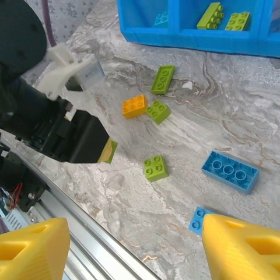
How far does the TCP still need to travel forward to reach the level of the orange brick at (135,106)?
Around 35.0cm forward.
